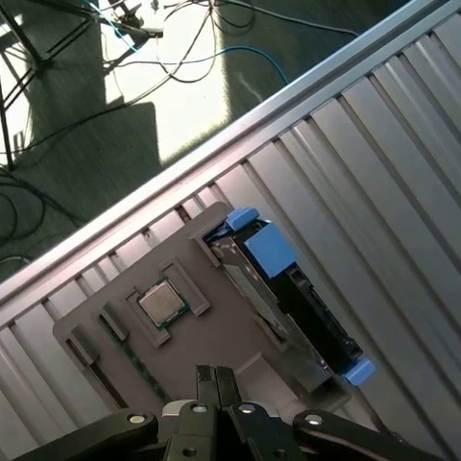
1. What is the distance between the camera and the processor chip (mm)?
353 millimetres
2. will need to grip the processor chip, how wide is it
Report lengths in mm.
35 millimetres
